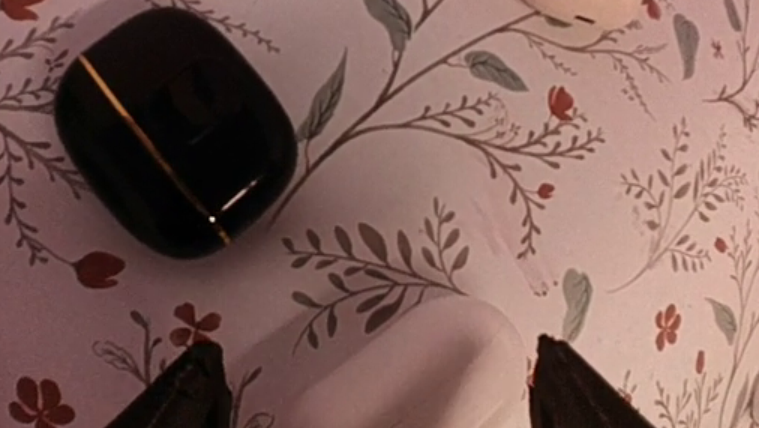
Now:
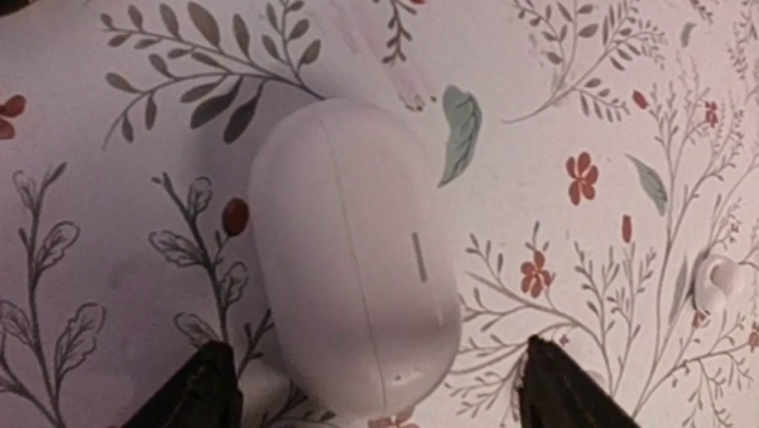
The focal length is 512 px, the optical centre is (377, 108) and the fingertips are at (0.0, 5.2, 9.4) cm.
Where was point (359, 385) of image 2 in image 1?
out of view
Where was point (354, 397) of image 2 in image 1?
out of view
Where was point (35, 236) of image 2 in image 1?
[235, 424]
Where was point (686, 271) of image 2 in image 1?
[747, 387]
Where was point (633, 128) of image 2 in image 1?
[713, 272]
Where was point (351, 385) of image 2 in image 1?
out of view
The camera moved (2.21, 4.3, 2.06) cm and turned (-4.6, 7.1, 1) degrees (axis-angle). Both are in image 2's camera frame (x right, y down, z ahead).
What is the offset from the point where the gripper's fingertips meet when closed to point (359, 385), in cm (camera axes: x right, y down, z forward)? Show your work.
Match in image 1: out of view, so can't triangulate
Estimated depth ≈ 8.5 cm
Right of the camera ≈ -0.3 cm
Down from the camera ≈ 5.1 cm
Offset = (right, down, depth) − fingertips = (-0.3, 5.1, 8.5) − (0.0, 5.2, 9.4) = (-0.3, -0.1, -0.9) cm
Would the fingertips close on that exact spot? yes
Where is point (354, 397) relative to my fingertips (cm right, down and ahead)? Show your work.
Match in image 1: out of view, so can't triangulate
Estimated depth ≈ 8.5 cm
Right of the camera ≈ -0.4 cm
Down from the camera ≈ 5.4 cm
Offset = (right, down, depth) − fingertips = (-0.4, 5.4, 8.5) − (0.0, 5.2, 9.4) = (-0.4, 0.2, -0.9) cm
Would the fingertips close on that exact spot? yes
